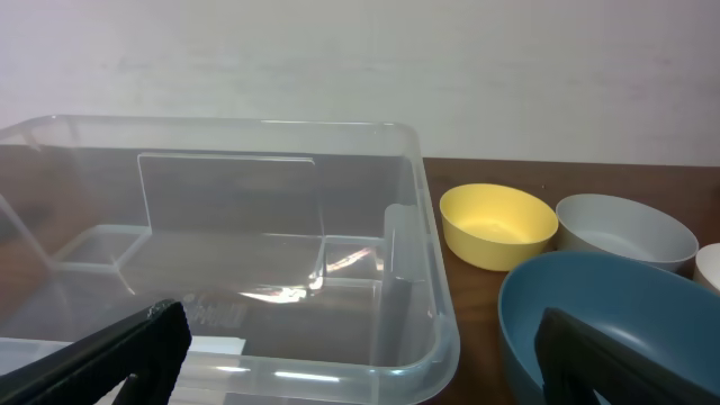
Question: After a horizontal flip of this frame, like a selfie preview, where would the grey bowl at 611,224 appear: right or left?
Answer: left

Question: If you faced the camera, which of your ears, left or right, would be farther from the grey bowl at 611,224?
Answer: right

Question: To drag the small yellow plastic bowl at 498,221 away from the centre of the photo, which way should it be pulled, right or left?
Answer: right

